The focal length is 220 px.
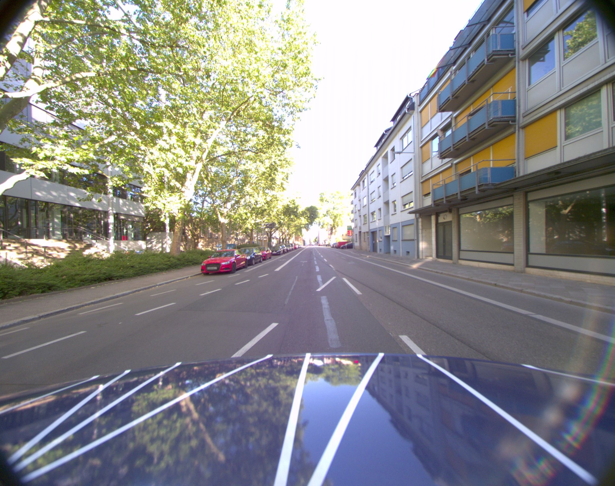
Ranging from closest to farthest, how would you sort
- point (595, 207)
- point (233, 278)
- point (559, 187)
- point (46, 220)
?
point (559, 187) < point (233, 278) < point (595, 207) < point (46, 220)

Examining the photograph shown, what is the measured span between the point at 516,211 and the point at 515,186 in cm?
150

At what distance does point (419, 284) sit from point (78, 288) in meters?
13.0

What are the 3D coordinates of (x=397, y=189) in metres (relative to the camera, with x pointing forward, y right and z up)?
(21.52, 8.84, 5.61)

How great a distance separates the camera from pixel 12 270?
739cm

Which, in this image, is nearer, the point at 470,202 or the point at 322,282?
the point at 322,282

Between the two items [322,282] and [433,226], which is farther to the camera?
[433,226]

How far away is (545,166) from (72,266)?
1903 cm

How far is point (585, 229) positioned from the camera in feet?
41.8

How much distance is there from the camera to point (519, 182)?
801 cm

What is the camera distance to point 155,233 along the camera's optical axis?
36.9 meters

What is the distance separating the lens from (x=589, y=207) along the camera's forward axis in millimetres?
12638

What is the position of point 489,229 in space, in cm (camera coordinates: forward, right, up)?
(1278, 1071, 93)

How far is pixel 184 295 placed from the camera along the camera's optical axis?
780 centimetres

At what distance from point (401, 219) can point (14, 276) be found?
75.8 ft

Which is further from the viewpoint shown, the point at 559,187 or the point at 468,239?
the point at 468,239

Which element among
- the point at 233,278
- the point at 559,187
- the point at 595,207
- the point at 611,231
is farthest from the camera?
the point at 611,231

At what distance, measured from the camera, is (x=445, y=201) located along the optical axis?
11530 mm

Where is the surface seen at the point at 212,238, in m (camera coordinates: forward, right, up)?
(52.30, -23.30, 1.74)

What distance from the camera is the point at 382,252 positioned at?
2687 cm

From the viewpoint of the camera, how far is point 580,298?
5813mm

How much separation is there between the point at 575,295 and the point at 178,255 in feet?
61.4

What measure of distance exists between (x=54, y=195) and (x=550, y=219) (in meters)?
36.1
